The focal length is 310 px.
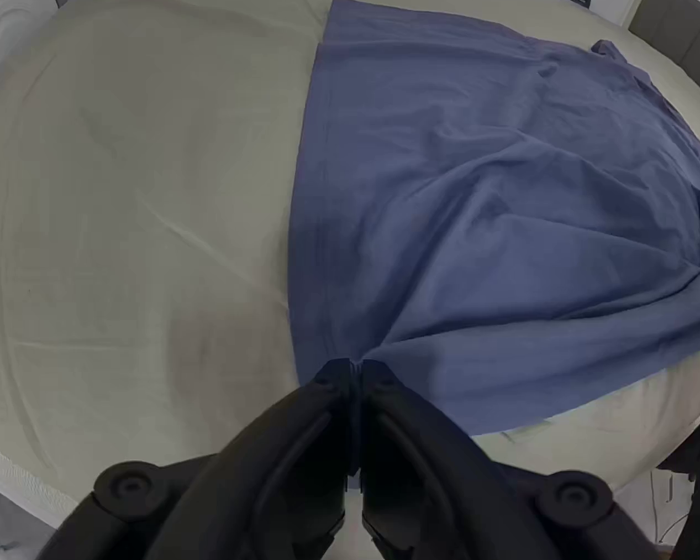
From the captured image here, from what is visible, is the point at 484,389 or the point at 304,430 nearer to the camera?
the point at 304,430

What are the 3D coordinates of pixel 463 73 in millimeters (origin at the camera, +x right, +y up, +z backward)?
(116, 207, -257)

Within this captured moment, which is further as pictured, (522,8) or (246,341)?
(522,8)

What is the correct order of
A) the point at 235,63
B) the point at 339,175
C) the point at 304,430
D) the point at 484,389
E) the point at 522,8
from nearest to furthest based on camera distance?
the point at 304,430
the point at 484,389
the point at 339,175
the point at 235,63
the point at 522,8

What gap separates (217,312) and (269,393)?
4.9 centimetres

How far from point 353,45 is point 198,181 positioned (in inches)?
8.11

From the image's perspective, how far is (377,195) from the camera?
7.37 inches

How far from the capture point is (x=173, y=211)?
176 millimetres

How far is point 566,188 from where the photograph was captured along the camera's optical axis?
20.0 centimetres

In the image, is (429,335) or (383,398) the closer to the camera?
(383,398)

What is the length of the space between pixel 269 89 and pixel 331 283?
17.9 centimetres

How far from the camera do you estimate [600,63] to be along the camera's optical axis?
0.288 meters

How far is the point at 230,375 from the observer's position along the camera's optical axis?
146 mm

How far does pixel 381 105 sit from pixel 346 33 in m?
0.124

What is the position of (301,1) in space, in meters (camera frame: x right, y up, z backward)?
(-0.073, 0.385, -0.317)

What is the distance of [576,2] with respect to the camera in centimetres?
62.2

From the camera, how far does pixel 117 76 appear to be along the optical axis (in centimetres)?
23.3

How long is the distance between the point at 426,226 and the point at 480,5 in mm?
537

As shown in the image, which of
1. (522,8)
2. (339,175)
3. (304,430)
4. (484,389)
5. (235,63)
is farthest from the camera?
(522,8)

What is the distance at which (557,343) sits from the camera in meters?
0.155

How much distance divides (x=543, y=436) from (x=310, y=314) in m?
0.157

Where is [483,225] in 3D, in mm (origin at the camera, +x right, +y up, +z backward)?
(83, 32, -181)

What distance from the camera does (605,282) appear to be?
0.578 feet
